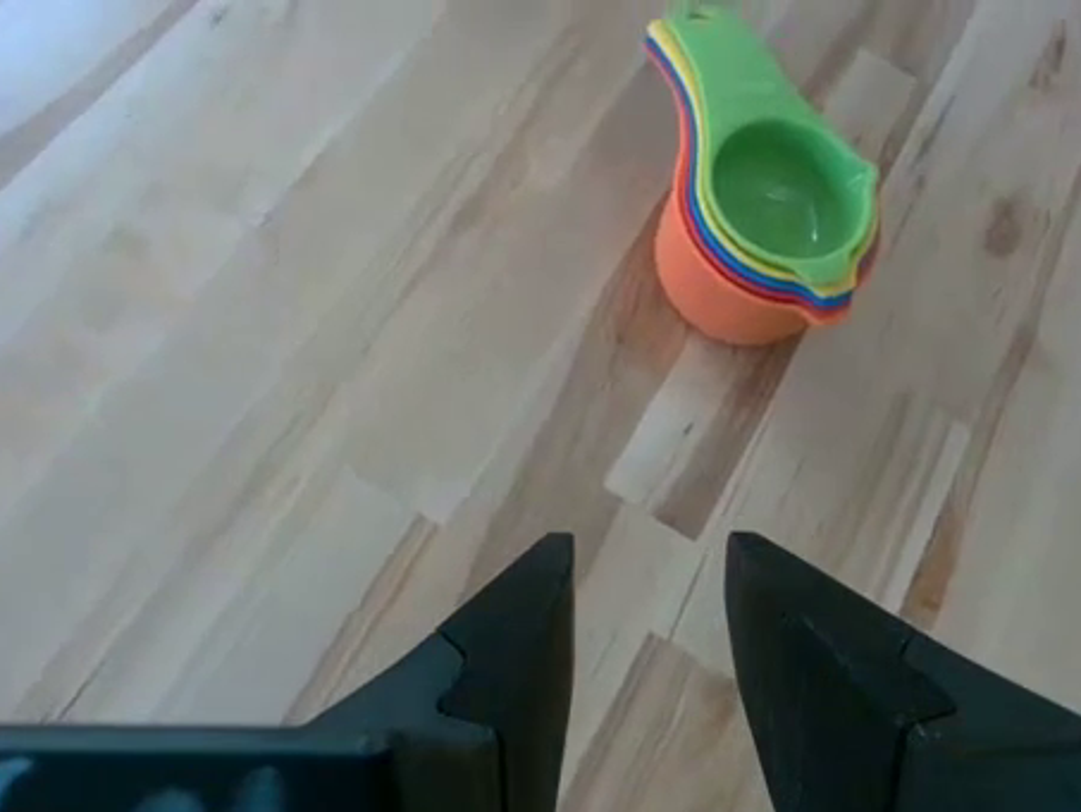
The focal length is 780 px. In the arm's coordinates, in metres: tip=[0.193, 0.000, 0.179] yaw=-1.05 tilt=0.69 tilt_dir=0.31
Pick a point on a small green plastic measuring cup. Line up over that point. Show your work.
Small green plastic measuring cup: at (783, 177)
Where the gripper would land: (529, 650)
Error right in the picture ≈ 0.091 m
Error up in the picture ≈ 0.178 m
Picture right, in the arm's axes = (cos(yaw), sin(yaw)) = (cos(-1.05), sin(-1.05)) = (0.498, -0.867)
Picture up, in the arm's axes = (-sin(yaw), cos(yaw)) = (0.867, 0.498)
Move = error right × picture right + error up × picture up = 0.091 × (0.498, -0.867) + 0.178 × (0.867, 0.498) = (0.200, 0.010) m
Target = tip + move = (0.193, 0.000) + (0.200, 0.010) = (0.393, 0.010) m
Length of the move = √(0.200² + 0.010²) = 0.200 m
Lined up to begin with (within 0.02 m)? 0.200 ≥ 0.02, so no
